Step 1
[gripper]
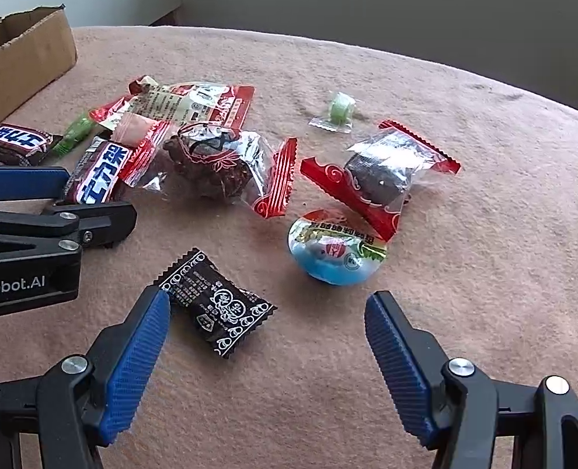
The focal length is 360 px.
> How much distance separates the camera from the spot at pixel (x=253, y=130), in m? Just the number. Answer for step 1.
0.220
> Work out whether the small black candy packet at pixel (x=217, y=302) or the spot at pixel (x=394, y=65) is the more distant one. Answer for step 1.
spot at pixel (x=394, y=65)
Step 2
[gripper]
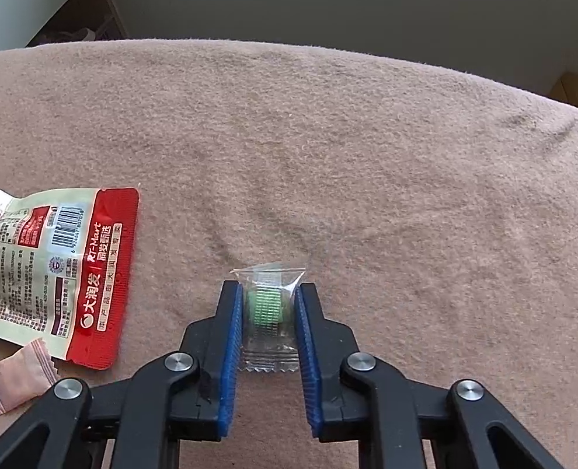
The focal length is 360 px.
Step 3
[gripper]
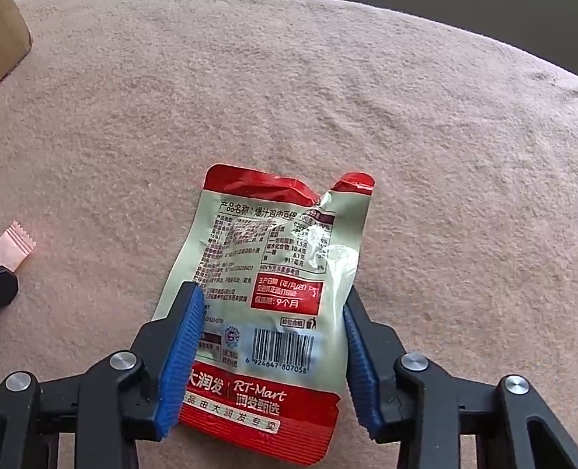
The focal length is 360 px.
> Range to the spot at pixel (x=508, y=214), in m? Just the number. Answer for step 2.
0.139
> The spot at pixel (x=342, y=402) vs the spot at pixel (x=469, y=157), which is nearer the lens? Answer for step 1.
spot at pixel (x=342, y=402)
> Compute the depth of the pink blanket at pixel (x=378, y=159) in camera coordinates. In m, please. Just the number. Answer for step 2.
0.151
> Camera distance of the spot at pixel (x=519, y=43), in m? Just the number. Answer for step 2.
0.512
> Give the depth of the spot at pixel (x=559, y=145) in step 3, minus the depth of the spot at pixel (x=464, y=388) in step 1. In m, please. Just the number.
0.090
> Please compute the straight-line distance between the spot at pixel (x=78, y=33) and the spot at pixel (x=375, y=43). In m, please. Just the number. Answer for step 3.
0.218
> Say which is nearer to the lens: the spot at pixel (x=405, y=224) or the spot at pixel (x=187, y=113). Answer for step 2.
spot at pixel (x=405, y=224)
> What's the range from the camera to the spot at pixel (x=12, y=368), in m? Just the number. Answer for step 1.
0.121
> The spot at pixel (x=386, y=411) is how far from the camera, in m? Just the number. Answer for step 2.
0.066
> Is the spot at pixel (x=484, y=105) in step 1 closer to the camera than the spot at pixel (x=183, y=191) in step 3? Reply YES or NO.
NO
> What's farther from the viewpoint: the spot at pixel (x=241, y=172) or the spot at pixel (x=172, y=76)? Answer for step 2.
spot at pixel (x=172, y=76)
